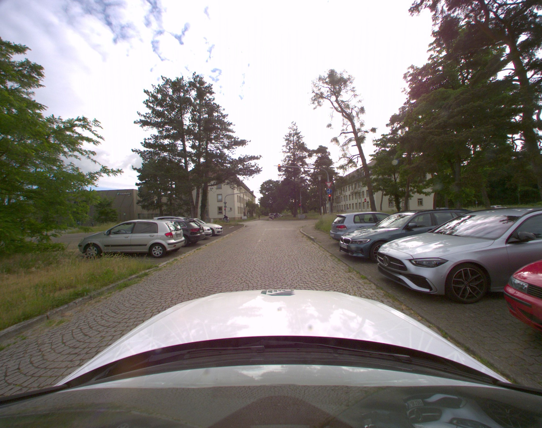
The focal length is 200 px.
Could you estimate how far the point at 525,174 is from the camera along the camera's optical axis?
895 centimetres

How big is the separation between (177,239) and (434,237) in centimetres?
865

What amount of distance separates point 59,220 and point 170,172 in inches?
843

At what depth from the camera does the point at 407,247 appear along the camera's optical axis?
3.89 metres

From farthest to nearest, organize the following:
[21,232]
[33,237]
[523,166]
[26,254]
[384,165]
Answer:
[384,165], [523,166], [33,237], [26,254], [21,232]

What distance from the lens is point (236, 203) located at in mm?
58995

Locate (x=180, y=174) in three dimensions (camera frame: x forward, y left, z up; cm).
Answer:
(2315, 1078, 431)

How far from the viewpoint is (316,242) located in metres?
10.5

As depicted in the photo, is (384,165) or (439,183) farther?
(384,165)

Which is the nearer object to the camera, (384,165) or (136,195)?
(384,165)

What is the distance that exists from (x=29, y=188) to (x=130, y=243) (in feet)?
15.4

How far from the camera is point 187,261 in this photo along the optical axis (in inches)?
281

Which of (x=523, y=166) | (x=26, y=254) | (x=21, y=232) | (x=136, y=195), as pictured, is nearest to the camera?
(x=21, y=232)

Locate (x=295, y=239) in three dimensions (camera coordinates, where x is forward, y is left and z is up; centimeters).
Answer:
(1194, -122, -154)

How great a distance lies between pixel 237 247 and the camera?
9.74 meters

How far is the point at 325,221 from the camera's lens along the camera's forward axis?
649 inches

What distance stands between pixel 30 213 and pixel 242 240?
29.8ft

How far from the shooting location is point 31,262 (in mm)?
6426

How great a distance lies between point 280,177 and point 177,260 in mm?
47436

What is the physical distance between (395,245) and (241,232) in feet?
51.6

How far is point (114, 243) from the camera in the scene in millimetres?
7862

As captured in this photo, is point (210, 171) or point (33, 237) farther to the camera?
point (210, 171)

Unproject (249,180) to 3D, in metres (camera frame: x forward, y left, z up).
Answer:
(28.11, 3.52, 4.40)
